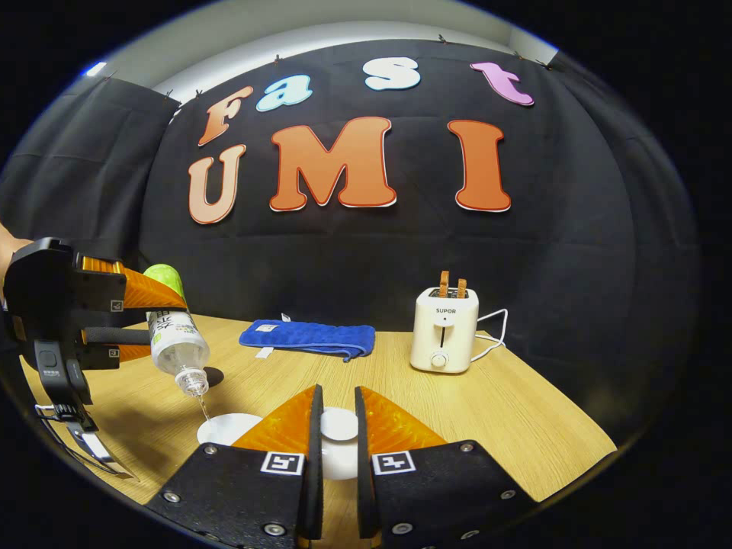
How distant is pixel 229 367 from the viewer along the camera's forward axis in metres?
0.420

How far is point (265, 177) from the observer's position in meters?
0.648

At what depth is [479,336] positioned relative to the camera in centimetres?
61.2

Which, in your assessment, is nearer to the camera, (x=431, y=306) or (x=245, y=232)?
(x=431, y=306)

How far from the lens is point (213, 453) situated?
5.2 centimetres

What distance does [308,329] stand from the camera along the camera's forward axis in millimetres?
659

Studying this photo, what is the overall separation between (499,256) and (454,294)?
0.651ft

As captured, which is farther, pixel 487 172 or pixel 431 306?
pixel 487 172

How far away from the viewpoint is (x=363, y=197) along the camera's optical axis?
0.612 metres

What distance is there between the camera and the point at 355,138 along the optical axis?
1.910 ft

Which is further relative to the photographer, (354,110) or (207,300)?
(207,300)

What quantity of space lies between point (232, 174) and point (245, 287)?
42.1 centimetres

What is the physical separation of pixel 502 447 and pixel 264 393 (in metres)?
0.379

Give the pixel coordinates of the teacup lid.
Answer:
(338,423)

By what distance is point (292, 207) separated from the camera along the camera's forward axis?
0.652 m

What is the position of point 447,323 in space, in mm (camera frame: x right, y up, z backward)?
(142, -91, -408)

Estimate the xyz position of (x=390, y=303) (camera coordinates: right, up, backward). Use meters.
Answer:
(0.067, -0.086, -0.659)

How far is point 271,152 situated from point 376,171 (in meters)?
0.322
